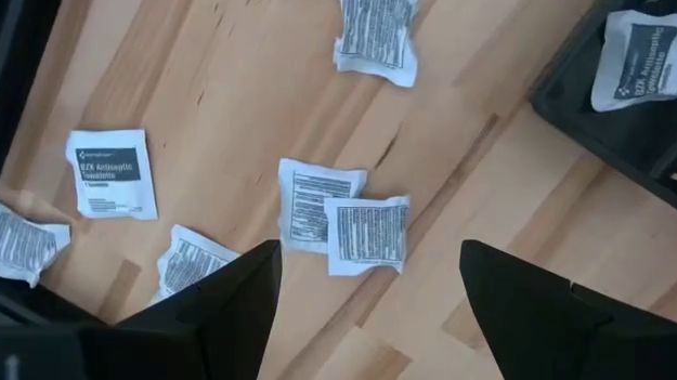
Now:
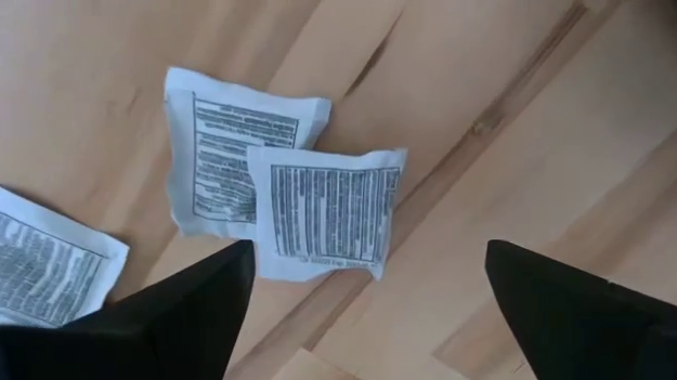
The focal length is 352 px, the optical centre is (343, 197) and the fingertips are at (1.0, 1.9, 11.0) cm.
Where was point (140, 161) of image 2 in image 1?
[262, 209]
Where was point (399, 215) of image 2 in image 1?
[410, 233]
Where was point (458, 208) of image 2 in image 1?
[445, 226]
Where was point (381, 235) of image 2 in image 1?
[400, 244]
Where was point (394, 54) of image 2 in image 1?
[400, 144]
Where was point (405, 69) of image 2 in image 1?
[407, 152]
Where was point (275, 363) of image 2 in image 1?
[338, 336]
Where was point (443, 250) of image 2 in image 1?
[439, 253]
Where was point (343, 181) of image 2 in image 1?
[376, 214]
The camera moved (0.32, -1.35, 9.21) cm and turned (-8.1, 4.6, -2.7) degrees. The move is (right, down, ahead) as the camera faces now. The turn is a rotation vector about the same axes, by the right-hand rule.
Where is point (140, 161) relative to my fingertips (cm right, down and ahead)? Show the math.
Same point in image 1: (262, 209)
Lens distortion: small
Corrected for the turn = (262, 209) rotated by (8.1, -4.6, 2.7) degrees = (232, 154)
Shift in x = 232 - 140 = 92 px
Pixels from centre = 232 - 343 = -111 px
Depth = (focal length * move right - pixels from centre * move ahead) / shift = (352 * 0.32 - (-111) * 9.21) / 92 = (112.64 - (-1022.31)) / 92 = 1134.95 / 92 = 12.3 cm
Right of the camera = (x - centre x) * depth / focal length = (140 - 343) * 12.3 / 352 = -7.1 cm
Down from the camera = (y - centre y) * depth / focal length = (161 - 197) * 12.3 / 352 = -1.3 cm
From the fingertips = (right, down, depth) - fingertips = (-7.1, -1.3, 12.3) - (1.0, 1.9, 11.0) = (-8.1, -3.2, 1.3) cm
Between the fingers? no
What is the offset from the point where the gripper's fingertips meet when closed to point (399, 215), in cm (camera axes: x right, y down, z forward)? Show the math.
Same point in image 1: (410, 233)
Lens distortion: small
Corrected for the turn = (410, 233) rotated by (8.1, -4.6, 2.7) degrees = (380, 185)
Shift in y = 185 - 215 = -30 px
Pixels from centre = 185 - 197 = -12 px
Depth = (focal length * move down - pixels from centre * move ahead) / shift = (352 * (-1.35) - (-12) * 9.21) / (-30) = (-475.2 - (-110.52)) / (-30) = -364.68 / (-30) = 12.2 cm
Right of the camera = (x - centre x) * depth / focal length = (399 - 343) * 12.2 / 352 = 1.9 cm
Down from the camera = (y - centre y) * depth / focal length = (215 - 197) * 12.2 / 352 = 0.6 cm
From the fingertips = (right, down, depth) - fingertips = (1.9, 0.6, 12.2) - (1.0, 1.9, 11.0) = (0.9, -1.3, 1.2) cm
Between the fingers? no
